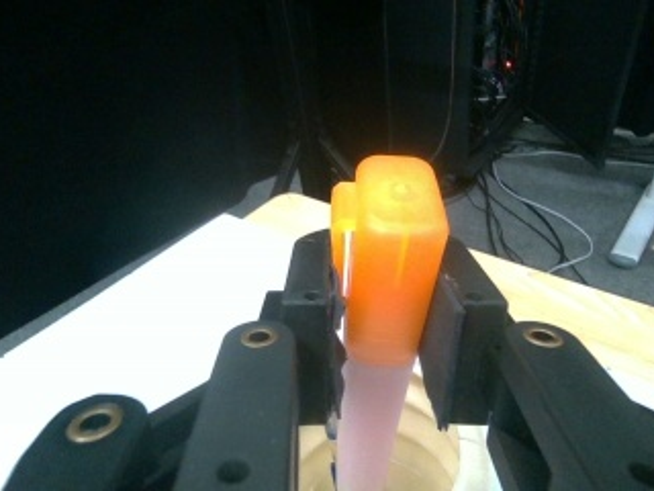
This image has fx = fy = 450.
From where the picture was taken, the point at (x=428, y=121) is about 1399 mm away.
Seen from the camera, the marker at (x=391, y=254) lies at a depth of 83 mm.
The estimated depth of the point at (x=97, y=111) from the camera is 1008 mm.
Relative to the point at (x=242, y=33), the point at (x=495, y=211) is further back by 263 mm.
